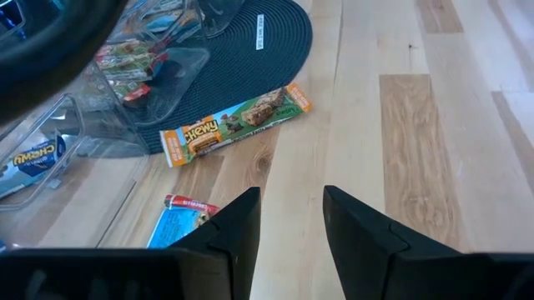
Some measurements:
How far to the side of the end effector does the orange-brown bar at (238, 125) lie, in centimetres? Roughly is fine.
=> 4 centimetres left
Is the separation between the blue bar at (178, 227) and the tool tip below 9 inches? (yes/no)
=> yes
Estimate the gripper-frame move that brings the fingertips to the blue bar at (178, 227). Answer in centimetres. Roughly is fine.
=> 7 centimetres left; 6 centimetres down; 6 centimetres forward
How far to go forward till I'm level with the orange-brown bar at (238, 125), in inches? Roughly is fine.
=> about 6 inches
